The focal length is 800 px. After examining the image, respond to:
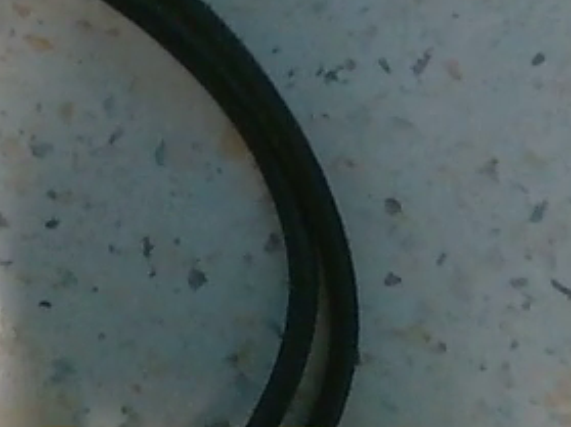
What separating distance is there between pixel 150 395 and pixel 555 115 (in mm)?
55

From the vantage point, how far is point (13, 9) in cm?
8.3

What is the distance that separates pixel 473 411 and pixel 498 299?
0.046 ft

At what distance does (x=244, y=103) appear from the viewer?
0.085 metres

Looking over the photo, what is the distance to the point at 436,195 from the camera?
0.091 metres

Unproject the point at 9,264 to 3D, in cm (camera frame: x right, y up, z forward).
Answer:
(-3.2, -0.6, 9.0)

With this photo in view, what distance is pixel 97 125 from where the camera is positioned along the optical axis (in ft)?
0.285

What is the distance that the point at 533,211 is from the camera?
0.302 feet

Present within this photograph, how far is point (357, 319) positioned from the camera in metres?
0.093

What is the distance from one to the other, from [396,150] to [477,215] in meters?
0.012

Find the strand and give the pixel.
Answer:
(297, 205)

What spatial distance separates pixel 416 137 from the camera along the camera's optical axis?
0.089 m

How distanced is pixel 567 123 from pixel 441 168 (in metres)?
0.014

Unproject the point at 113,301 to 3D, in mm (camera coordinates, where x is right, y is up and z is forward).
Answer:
(-20, -10, 92)

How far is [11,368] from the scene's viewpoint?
0.094m
